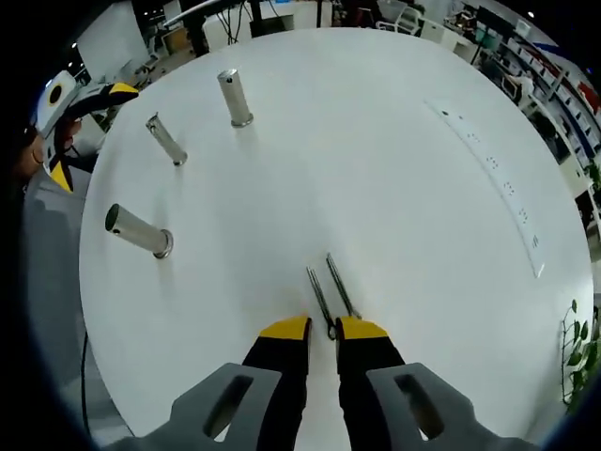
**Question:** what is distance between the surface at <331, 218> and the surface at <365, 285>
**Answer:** Looks like 2.2 inches.

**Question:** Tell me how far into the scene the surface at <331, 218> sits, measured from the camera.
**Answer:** The surface at <331, 218> sits about 5.8 inches away.

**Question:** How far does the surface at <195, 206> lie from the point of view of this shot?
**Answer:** It's 6.0 inches away.

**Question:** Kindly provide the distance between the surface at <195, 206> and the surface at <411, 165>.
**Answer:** ~7.9 inches

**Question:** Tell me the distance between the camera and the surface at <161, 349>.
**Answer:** About 4.3 inches.

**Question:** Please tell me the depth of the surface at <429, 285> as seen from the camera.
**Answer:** The depth is 5.1 inches.

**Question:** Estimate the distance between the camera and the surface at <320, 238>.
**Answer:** I'd say 5.6 inches.

